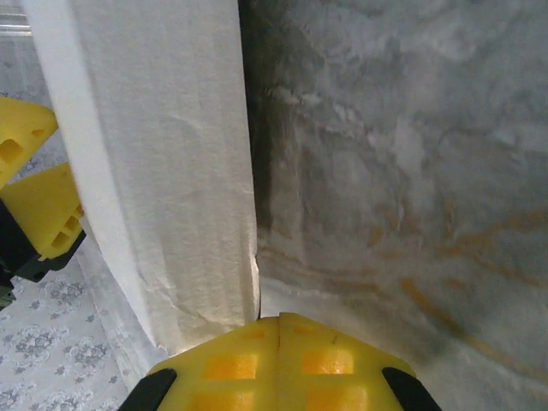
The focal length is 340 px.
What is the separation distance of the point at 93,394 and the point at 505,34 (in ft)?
2.33

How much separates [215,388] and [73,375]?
0.64 m

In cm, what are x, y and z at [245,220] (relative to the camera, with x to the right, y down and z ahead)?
(-0.7, 0.3, 7.7)

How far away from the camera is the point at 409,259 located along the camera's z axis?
0.06m

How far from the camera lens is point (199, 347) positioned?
7.3cm

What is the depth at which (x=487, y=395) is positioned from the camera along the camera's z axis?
6.0 centimetres

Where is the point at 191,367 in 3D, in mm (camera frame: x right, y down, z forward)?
(-16, 32, 65)

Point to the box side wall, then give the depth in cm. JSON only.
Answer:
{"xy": [162, 172], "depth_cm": 6.6}

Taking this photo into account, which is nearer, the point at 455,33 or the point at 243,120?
the point at 455,33

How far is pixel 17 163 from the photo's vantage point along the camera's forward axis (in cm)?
15.4

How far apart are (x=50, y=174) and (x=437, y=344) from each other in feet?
0.74

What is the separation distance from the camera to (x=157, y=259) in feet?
0.24

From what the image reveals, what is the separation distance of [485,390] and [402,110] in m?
0.05

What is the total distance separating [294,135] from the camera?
79 millimetres

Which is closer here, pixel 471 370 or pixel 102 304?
pixel 471 370

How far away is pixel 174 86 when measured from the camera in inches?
2.40

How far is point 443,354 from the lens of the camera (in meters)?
0.07

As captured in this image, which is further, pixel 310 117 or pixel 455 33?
pixel 310 117
